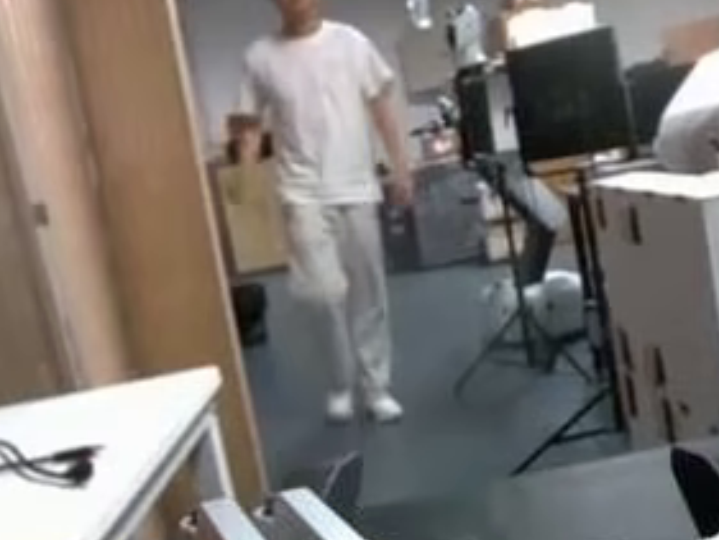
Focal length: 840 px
the camera and point x=111, y=42 less than 4 m apart? Yes or no?

Yes

From where the camera stands, is point x=264, y=438 or point x=101, y=52 closer? Answer in a sentence.

Between point x=264, y=438 and point x=101, y=52, the lens is nearest to point x=101, y=52.

what is distance of point x=395, y=380 to the camera
Answer in a sentence.

The depth of point x=395, y=380 is 3.87 m.

I'd like the distance from the camera to point x=65, y=24. Answer in a sentence.

The camera sees point x=65, y=24 at a depth of 2.29 m.

From the camera, how far is point x=159, y=185? Answer in a sentence.

From the lens, point x=159, y=185 is about 2.21 m away.

Is the camera more than 4 m away from point x=676, y=131? Yes or no?

No

